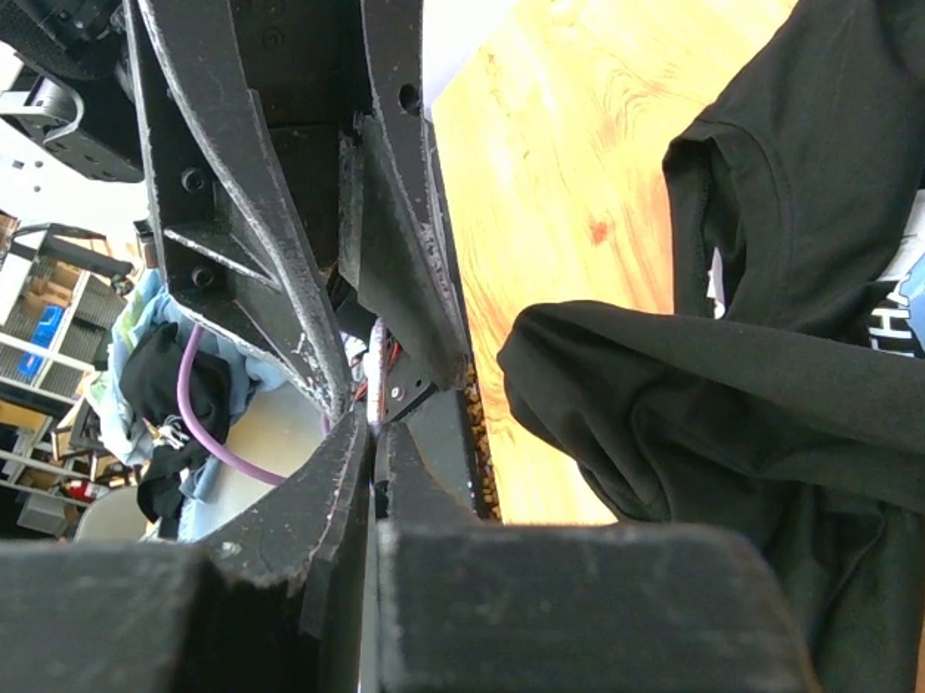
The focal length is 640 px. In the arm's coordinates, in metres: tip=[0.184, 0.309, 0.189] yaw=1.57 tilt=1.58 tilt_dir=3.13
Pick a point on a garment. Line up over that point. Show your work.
Garment: at (741, 424)
Going straight down, the gripper lands at: (758, 595)
Gap right in the image ≈ 0.033 m (measured in the arm's xy plane; from this camera angle, the point appears left of the landing spot)
Gap up in the image ≈ 0.039 m
Image right, in the arm's axes = (cos(yaw), sin(yaw)) = (cos(1.57), sin(1.57)) = (0.001, 1.000)
Image up, in the arm's axes = (-sin(yaw), cos(yaw)) = (-1.000, 0.001)
Move = gap right * image right + gap up * image up = 0.033 * (0.001, 1.000) + 0.039 * (-1.000, 0.001) = (-0.039, 0.033) m
New position = tip + move = (0.184, 0.309) + (-0.039, 0.033) = (0.145, 0.342) m
Length of the move = sqrt((-0.039)^2 + 0.033^2) = 0.051 m
Lined up before moving (within 0.02 m)? 0.051 >= 0.02, so no
